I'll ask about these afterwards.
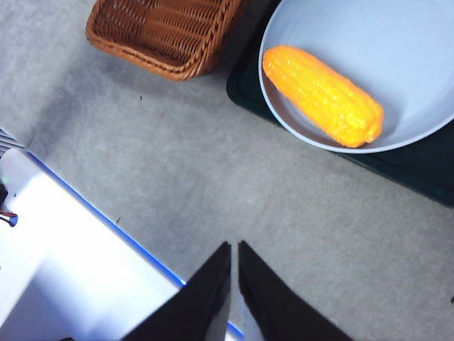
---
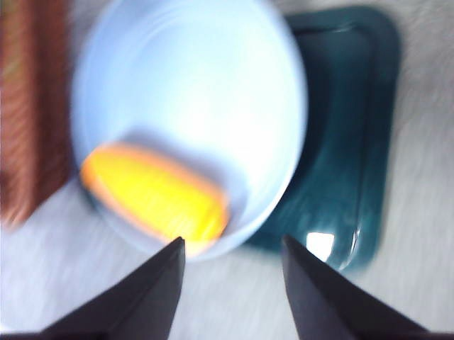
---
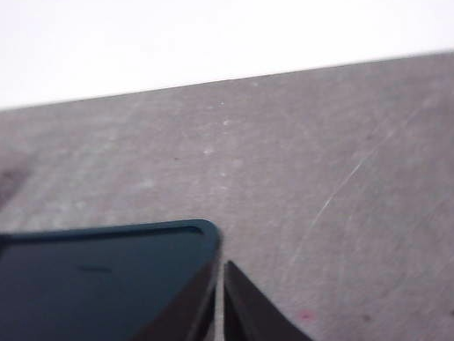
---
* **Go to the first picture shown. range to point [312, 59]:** 31.1 centimetres
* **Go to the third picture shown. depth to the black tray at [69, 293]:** 30.3 centimetres
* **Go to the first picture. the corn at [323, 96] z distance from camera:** 28.7 centimetres
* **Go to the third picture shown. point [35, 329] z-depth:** 27.9 centimetres
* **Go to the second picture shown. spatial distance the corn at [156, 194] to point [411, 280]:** 16.5 centimetres
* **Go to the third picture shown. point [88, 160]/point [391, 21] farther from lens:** point [391, 21]
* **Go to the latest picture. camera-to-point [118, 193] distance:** 42.9 centimetres
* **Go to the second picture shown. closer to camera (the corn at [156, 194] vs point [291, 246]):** point [291, 246]
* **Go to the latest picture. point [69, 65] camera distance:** 69.9 centimetres
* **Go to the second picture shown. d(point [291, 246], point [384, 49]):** 13.4 centimetres
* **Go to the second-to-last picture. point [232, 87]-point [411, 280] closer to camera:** point [411, 280]
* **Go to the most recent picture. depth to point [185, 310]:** 8.8 centimetres
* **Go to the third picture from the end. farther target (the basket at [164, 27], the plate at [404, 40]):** the basket
